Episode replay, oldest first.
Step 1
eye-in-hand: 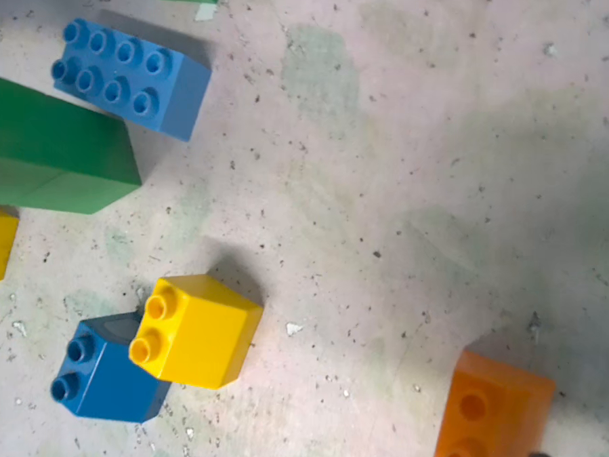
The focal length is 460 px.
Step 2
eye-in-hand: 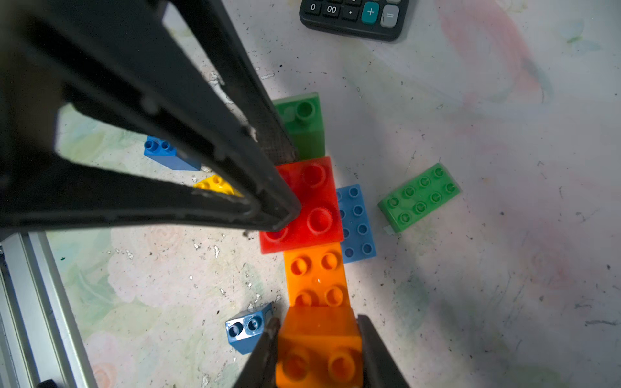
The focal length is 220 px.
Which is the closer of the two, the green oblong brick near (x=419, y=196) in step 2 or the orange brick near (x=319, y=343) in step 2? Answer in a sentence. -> It's the orange brick.
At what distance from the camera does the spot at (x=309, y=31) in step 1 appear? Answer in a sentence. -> The camera is 192 mm from the spot at (x=309, y=31) in step 1.
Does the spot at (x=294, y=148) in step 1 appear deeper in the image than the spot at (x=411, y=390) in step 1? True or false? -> true
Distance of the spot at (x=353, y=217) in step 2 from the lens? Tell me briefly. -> Approximately 200 mm.
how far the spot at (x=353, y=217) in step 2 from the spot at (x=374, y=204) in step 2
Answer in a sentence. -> They're about 35 mm apart.
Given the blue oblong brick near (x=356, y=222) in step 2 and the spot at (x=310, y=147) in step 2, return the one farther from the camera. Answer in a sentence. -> The blue oblong brick near (x=356, y=222) in step 2 is further.
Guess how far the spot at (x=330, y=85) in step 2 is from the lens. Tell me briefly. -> Looks like 253 mm.
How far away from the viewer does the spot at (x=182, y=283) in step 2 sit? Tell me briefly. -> Approximately 217 mm.
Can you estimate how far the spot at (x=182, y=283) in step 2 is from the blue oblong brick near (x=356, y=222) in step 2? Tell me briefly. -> Roughly 180 mm.
